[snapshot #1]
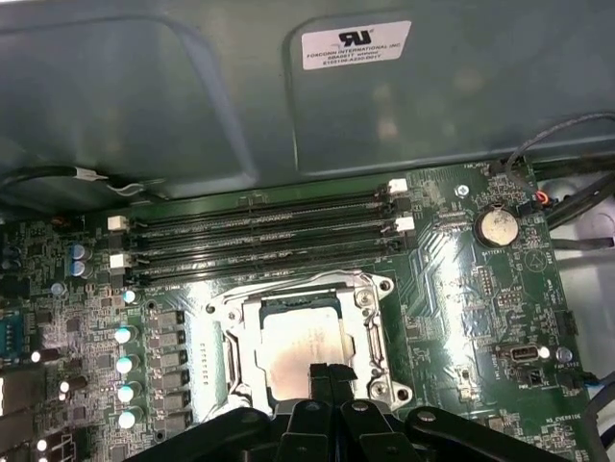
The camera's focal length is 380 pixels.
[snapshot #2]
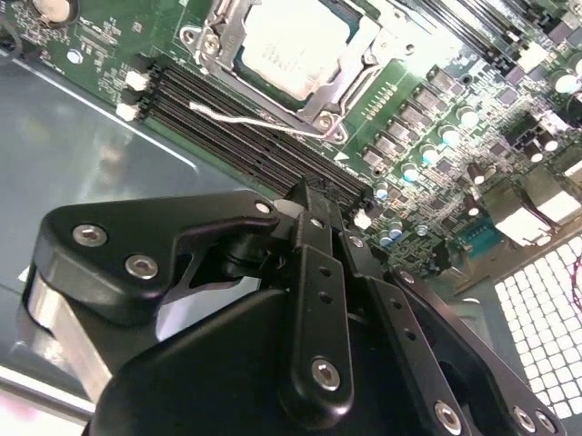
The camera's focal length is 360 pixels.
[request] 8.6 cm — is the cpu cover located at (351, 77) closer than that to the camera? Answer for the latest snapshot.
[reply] No
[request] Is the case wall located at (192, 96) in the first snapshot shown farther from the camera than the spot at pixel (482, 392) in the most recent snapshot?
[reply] Yes
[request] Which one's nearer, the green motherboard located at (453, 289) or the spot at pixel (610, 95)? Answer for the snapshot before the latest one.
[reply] The spot at pixel (610, 95)
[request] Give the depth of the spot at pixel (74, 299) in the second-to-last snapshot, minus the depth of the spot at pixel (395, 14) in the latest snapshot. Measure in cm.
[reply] 4.5 cm
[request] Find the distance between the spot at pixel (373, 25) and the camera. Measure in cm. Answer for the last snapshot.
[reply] 16.1 cm
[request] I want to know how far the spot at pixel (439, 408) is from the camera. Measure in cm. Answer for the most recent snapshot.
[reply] 6.6 cm
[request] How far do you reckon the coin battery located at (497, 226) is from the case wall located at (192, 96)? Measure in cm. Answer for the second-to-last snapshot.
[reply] 16.7 cm
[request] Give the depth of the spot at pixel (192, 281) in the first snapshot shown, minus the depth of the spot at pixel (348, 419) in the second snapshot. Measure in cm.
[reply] 14.3 cm
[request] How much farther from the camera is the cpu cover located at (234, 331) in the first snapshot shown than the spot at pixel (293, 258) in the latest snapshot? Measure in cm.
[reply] 10.0 cm
